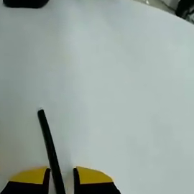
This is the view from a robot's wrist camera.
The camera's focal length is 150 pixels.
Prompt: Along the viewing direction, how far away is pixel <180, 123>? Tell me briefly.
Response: About 204 mm from the camera.

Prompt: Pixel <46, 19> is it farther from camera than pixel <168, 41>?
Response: no

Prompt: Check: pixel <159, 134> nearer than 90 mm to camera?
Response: no

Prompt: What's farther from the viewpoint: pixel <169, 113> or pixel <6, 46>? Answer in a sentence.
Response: Pixel <169, 113> is further away.

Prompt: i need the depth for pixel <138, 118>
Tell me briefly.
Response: Estimated at 185 mm.

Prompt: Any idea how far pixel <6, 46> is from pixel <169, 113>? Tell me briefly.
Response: ~256 mm

